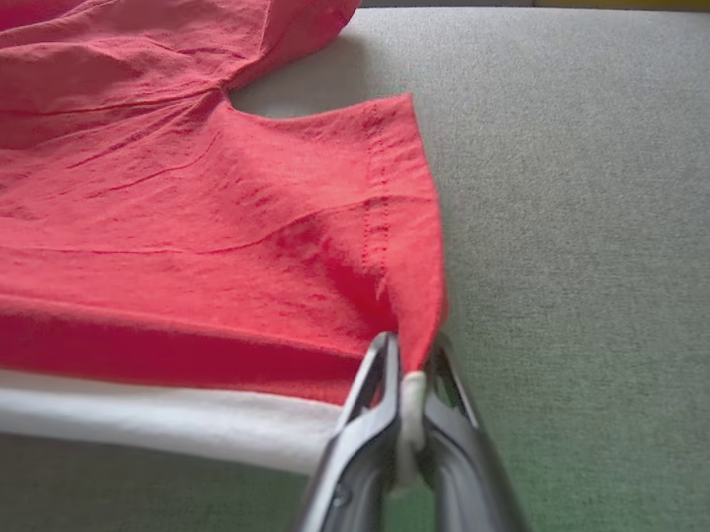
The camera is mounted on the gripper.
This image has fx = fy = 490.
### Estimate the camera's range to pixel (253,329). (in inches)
Seen from the camera, pixel (253,329) lies at a depth of 6.0in.

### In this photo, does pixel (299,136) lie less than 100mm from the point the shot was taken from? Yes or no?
No

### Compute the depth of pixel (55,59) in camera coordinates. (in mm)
Looking through the camera, pixel (55,59) is about 233mm away.

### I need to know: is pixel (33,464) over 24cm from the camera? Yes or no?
No

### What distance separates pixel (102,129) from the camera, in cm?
The z-distance from the camera to pixel (102,129) is 22.6cm.

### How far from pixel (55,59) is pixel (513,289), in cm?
The 3D distance between pixel (513,289) and pixel (55,59) comes to 22.7cm.

